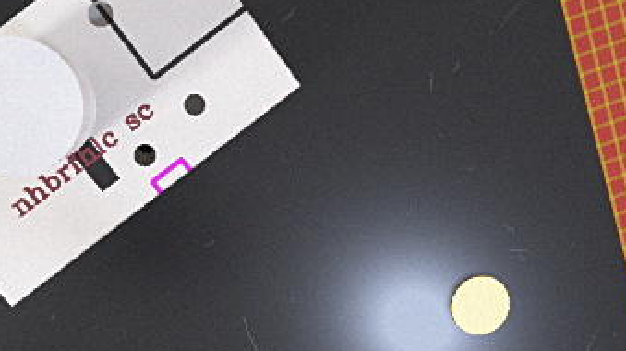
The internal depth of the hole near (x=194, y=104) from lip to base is 1.1 cm.
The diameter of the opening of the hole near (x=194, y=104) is 0.6 cm.
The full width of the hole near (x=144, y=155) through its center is 0.6 cm.
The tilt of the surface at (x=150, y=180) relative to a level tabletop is 0 degrees.
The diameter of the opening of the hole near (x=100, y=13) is 0.7 cm.
